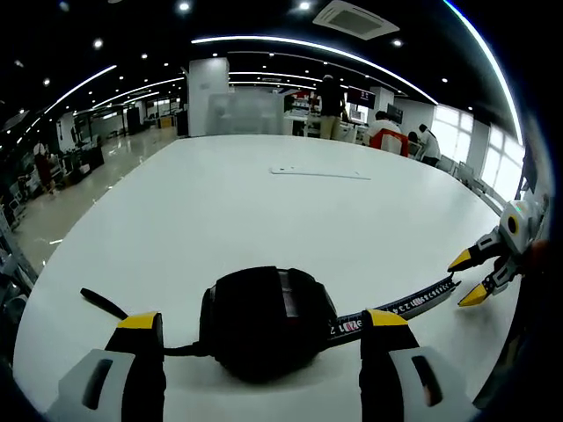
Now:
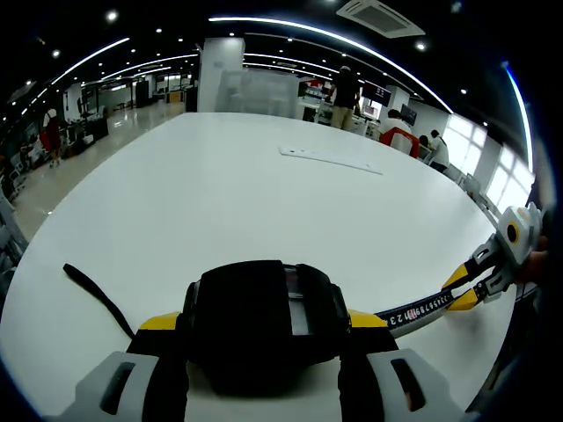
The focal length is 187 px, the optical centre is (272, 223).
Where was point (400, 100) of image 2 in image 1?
[385, 100]
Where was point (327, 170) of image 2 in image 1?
[318, 183]
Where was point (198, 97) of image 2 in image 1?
[188, 120]
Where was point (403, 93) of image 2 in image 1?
[387, 93]
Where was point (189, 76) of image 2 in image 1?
[178, 99]
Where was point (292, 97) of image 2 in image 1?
[279, 112]
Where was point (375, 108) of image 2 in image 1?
[361, 112]
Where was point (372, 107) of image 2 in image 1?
[359, 112]
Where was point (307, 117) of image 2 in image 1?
[296, 130]
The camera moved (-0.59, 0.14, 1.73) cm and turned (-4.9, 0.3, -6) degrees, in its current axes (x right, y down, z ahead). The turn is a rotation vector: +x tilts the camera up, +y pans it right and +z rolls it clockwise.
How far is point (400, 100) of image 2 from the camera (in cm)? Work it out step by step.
In image 1: (385, 100)
Lens distortion: too large to triangulate
Depth by eye ≈ 424.4 cm
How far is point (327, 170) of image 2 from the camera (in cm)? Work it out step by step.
In image 1: (318, 183)
Lens distortion: small
Without the rotation = (318, 183) rotated by (4.9, -0.3, 6) degrees = (323, 171)
Shift in x = 323 − 327 = -4 px, too small to triangulate
Depth by eye ≈ 37.5 cm
